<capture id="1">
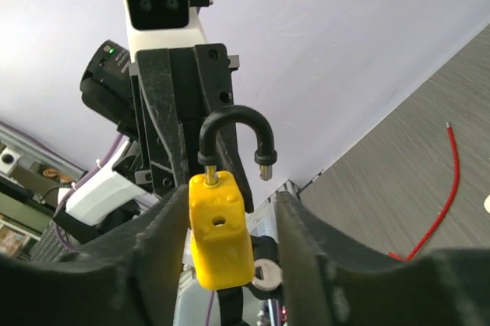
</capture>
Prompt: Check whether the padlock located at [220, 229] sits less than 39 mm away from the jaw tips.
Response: yes

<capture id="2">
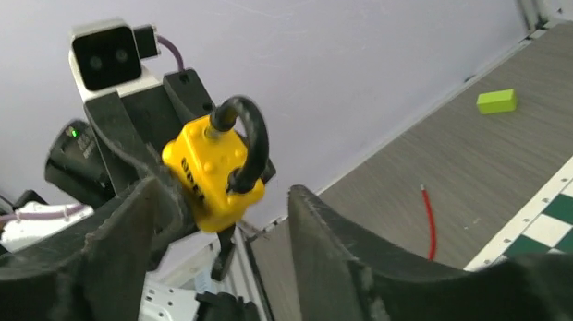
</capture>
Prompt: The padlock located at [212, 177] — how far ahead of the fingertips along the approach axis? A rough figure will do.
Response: Still 15 mm.

